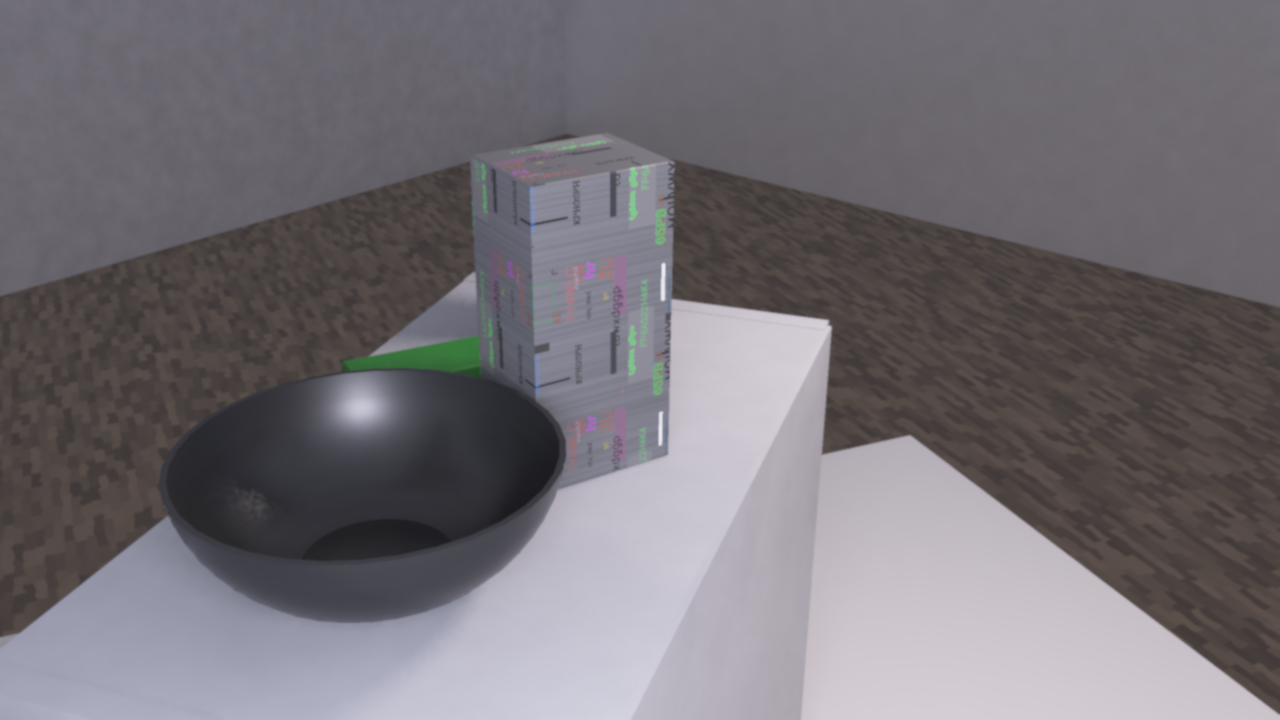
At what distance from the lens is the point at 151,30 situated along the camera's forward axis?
387.8cm

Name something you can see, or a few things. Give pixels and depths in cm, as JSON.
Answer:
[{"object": "box", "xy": [579, 291], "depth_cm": 63.0}]

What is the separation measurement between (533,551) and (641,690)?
0.113m

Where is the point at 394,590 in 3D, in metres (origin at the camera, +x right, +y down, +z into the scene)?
(-0.097, 0.091, 0.514)

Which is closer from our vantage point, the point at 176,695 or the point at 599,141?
the point at 176,695

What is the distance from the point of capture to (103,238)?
155.41 inches

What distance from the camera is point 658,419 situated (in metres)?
0.689

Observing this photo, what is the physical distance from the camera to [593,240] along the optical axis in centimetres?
62.4

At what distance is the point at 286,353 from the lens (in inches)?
134.35

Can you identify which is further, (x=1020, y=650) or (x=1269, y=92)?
(x=1269, y=92)

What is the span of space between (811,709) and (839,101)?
11.771 feet

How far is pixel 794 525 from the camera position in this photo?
32.87 inches

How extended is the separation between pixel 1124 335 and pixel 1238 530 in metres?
0.996

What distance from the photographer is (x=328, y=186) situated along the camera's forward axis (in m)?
4.543

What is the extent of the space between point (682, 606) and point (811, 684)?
0.667 meters

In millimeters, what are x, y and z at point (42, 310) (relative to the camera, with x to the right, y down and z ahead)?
(-1686, -140, 3659)

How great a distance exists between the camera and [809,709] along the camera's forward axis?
1.170m

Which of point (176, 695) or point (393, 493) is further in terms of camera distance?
point (393, 493)
